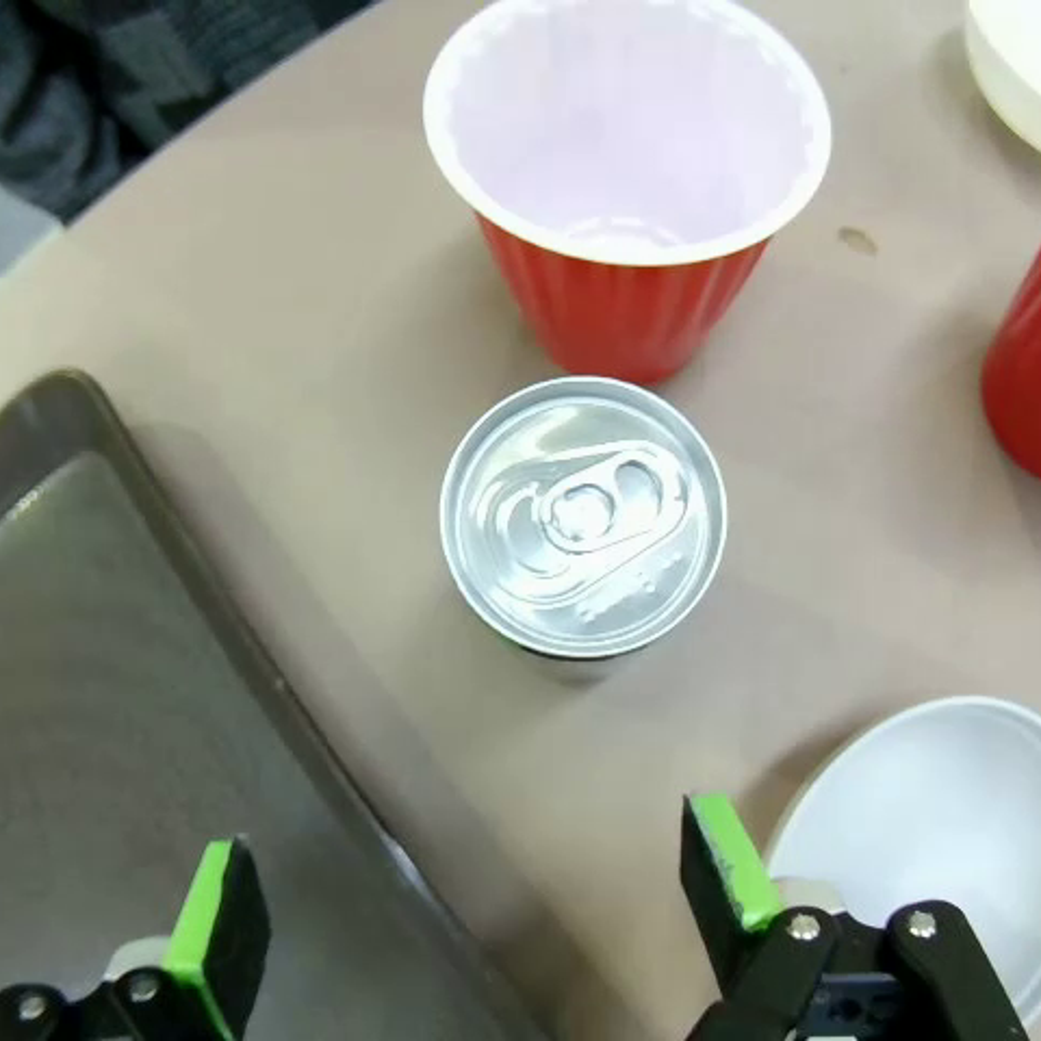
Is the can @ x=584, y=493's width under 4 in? yes
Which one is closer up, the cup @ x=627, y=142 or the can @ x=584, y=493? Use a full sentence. In the depth comparison of the cup @ x=627, y=142 and the can @ x=584, y=493, the closer one is the can.
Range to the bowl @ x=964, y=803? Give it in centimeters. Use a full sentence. The z-distance from the camera to the bowl @ x=964, y=803 is 19.7 cm.
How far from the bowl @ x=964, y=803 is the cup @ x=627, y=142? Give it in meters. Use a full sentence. The straight-line distance between the cup @ x=627, y=142 and the bowl @ x=964, y=803 is 0.231 m.
